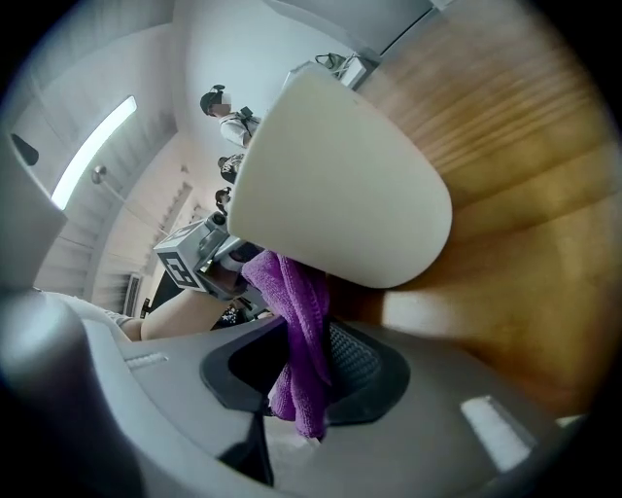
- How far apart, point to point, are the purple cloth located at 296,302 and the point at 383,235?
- 67 mm
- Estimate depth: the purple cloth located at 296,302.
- 92 mm
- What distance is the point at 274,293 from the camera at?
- 102 mm
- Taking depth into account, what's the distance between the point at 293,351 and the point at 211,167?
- 3525 mm
